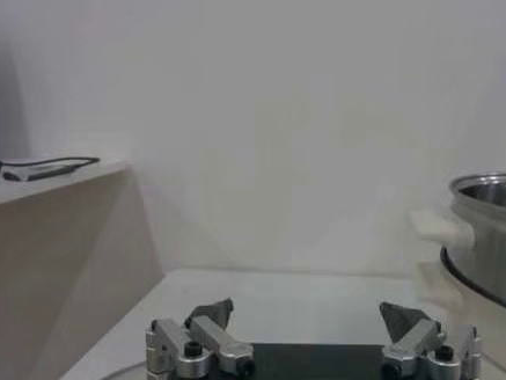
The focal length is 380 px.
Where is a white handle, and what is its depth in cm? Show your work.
Pixel: (439, 229)
Opposite edges: (412, 220), (473, 239)
Span in the image = sqrt((473 - 412)^2 + (239 - 220)^2) = 64 px
Actual span ≈ 5.4 cm
Distance = focal length * actual span / span in the image = 380 * 5.4 / 64 = 32.1 cm
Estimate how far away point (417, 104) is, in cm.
62.5
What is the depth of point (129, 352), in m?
0.48
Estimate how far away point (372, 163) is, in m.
0.66
